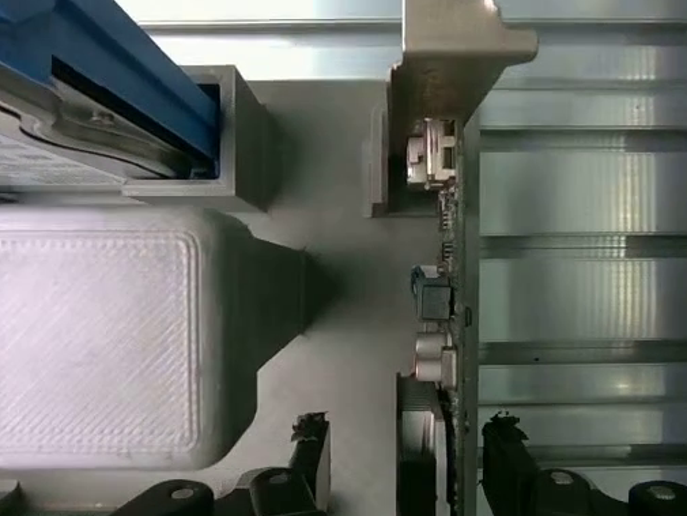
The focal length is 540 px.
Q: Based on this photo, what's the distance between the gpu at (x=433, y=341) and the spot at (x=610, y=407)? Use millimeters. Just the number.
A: 113
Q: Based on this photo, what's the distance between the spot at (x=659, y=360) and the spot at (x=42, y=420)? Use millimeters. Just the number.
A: 202
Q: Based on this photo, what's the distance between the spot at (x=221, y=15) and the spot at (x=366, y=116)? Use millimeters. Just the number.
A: 67
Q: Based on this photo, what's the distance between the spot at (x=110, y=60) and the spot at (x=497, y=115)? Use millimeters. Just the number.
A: 140
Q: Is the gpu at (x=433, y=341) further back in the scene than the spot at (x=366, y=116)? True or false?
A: false
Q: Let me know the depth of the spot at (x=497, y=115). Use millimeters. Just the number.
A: 197
